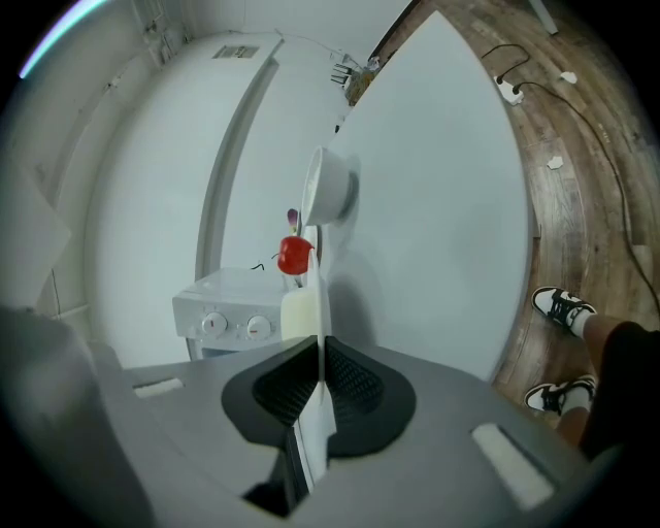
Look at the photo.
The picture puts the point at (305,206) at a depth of twenty-three centimetres.
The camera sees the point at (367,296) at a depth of thirteen centimetres.
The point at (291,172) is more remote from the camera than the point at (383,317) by one hundred twenty-four centimetres.
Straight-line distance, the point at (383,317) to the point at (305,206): nineteen centimetres.
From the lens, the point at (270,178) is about one hundred thirty centimetres away.
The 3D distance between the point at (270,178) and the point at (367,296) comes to one hundred fifty-two centimetres.
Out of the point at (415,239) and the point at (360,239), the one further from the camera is the point at (360,239).
